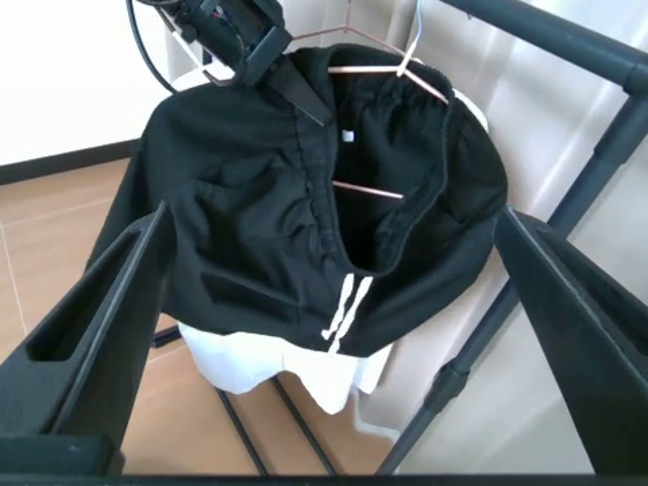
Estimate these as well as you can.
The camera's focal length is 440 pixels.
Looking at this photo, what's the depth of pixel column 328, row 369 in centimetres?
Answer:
90.5 cm
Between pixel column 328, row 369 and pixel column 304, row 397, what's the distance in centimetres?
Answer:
49.5 cm
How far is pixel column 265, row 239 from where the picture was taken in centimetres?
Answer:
46.0 cm
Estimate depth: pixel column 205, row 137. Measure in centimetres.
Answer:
40.3 cm
